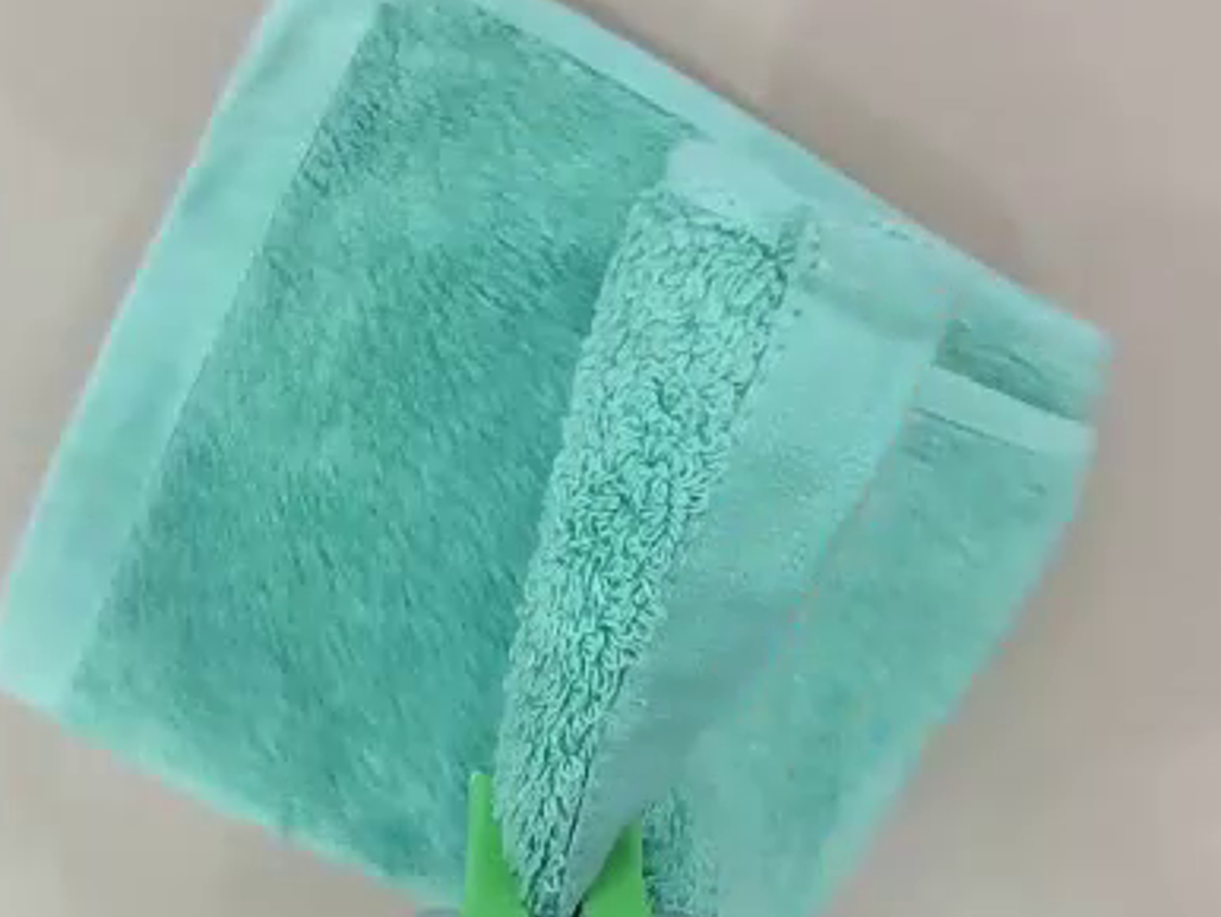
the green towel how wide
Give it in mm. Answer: 186 mm
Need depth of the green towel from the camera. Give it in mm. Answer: 208 mm
